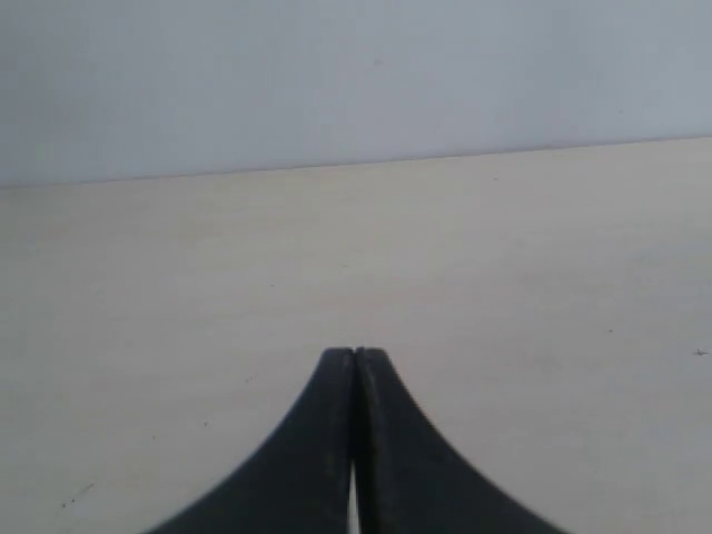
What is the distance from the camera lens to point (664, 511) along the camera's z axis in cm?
29.2

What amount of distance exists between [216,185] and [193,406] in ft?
1.127

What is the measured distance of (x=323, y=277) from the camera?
480 mm

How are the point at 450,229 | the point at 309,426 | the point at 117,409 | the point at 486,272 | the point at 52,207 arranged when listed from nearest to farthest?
the point at 309,426
the point at 117,409
the point at 486,272
the point at 450,229
the point at 52,207

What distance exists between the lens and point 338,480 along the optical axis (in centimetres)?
7.0

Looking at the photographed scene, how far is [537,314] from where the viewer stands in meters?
0.434

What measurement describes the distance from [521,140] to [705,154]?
0.228 m

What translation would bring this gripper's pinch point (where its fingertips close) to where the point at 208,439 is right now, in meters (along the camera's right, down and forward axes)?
(-0.091, 0.089, 0.218)

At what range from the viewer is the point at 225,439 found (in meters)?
0.337

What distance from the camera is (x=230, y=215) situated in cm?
58.4

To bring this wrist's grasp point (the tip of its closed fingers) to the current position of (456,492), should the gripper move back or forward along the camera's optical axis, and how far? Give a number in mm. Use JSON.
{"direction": "back", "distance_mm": 52}

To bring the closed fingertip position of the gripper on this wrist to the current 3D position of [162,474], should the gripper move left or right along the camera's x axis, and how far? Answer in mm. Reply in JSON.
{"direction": "left", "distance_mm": 111}

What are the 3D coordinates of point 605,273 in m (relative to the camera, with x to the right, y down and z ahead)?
(0.219, 0.027, 0.479)

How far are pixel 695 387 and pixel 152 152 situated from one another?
587 mm

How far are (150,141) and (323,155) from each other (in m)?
0.205

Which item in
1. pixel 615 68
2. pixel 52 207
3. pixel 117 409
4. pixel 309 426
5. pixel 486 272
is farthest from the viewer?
pixel 615 68

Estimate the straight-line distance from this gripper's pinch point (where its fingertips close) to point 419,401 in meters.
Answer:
0.254

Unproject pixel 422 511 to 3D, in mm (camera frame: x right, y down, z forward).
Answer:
(8, 30, 62)

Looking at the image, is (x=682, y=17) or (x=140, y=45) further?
(x=682, y=17)

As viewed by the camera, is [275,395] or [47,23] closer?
[275,395]

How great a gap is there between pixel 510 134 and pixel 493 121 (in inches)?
1.20

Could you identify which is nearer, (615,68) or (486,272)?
(486,272)

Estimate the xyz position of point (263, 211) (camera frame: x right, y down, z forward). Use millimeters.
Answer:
(-98, -33, 590)

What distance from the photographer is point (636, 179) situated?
63.9 cm

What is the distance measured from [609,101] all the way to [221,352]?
0.578 m

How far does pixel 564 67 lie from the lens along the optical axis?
67.0 cm

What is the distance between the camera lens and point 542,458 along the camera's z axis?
0.321 meters
